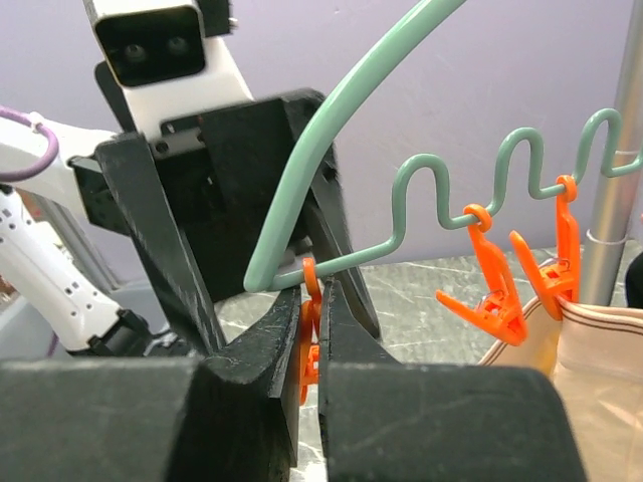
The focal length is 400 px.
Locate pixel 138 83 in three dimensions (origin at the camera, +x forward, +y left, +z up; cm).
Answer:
(17.5, 8.6, 7.0)

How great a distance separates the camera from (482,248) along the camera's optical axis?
0.571 ft

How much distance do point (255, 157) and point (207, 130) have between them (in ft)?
0.081

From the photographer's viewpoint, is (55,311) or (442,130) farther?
(442,130)

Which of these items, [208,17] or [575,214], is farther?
[575,214]

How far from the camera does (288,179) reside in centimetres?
11.4

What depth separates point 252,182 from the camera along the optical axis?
19.1 cm

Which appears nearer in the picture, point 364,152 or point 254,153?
point 254,153

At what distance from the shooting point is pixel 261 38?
55.5 cm

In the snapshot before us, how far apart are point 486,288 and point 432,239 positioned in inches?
5.09

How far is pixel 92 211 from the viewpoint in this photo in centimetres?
30.2

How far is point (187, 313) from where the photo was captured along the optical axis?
0.512 ft

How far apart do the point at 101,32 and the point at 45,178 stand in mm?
211

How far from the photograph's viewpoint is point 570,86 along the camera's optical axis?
543 mm

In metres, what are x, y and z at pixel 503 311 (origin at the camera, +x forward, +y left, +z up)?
(0.172, -0.076, -0.032)

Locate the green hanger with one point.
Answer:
(301, 171)

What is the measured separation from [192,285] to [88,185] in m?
0.187

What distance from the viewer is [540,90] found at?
0.551 metres

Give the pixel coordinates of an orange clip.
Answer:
(308, 351)
